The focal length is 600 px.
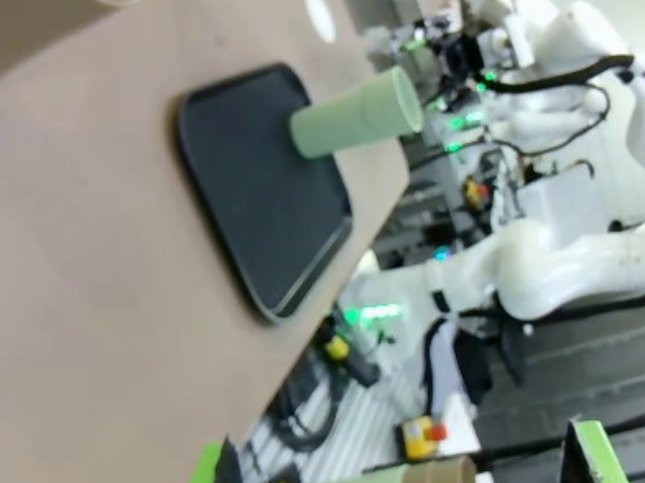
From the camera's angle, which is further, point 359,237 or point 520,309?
point 520,309

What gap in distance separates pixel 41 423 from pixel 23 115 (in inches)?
8.62

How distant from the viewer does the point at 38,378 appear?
362 mm

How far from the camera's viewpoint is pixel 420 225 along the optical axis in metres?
3.008

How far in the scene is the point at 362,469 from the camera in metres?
1.037

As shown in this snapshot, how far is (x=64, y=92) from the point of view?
44.3 cm

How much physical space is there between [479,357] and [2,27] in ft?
8.916

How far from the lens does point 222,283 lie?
583mm

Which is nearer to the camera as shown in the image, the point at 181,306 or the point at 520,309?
the point at 181,306

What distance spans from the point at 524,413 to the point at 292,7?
12.959ft

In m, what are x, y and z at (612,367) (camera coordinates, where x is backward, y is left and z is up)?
(-4.170, -2.220, -0.976)

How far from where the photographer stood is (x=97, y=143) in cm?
46.7

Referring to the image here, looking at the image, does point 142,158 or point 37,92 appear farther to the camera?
point 142,158

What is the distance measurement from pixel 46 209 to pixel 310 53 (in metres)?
0.629

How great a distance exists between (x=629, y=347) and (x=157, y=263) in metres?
4.601

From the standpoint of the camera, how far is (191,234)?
1.827 ft

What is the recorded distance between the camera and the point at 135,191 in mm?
497

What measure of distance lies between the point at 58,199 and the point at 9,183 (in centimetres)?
4.6

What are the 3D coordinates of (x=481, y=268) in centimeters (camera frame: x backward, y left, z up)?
(-110.8, -30.0, -5.2)

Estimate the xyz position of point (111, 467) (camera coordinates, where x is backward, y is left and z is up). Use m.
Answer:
(-0.396, 0.154, -0.163)

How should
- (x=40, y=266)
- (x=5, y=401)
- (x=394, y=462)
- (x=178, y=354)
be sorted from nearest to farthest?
(x=5, y=401)
(x=40, y=266)
(x=178, y=354)
(x=394, y=462)

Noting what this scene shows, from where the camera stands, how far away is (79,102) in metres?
0.455

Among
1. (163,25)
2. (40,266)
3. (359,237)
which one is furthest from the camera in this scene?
(359,237)
